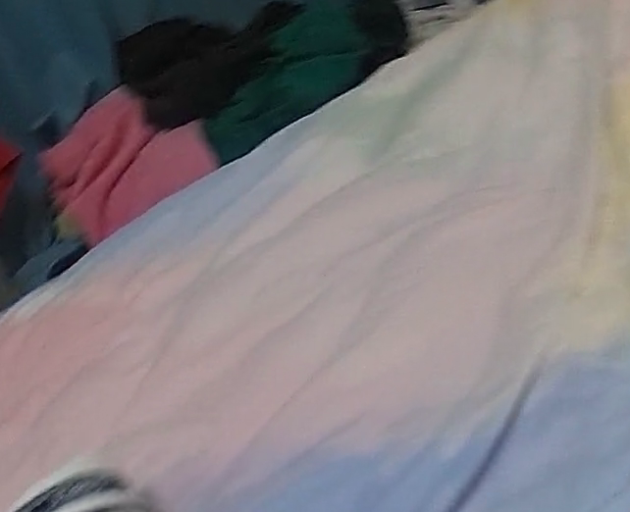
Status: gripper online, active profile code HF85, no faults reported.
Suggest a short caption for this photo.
Pastel bedcover beside heaped clothes
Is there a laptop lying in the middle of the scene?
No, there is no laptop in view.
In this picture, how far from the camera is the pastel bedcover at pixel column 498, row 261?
I'd estimate 38.5 cm.
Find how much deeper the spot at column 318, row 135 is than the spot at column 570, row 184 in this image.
Just about 24.6 cm.
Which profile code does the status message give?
HF85
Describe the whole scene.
A softly creased cloth in pale pink, blue, yellow and green fills most of the view, like a cover on a bed. Beyond its edge at the upper left is a heap of fabric in pink, dark green and black, with a blue surface behind it. A dark and white striped item pokes in at the bottom left corner.
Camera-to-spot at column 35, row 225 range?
It's about 148.9 cm away.
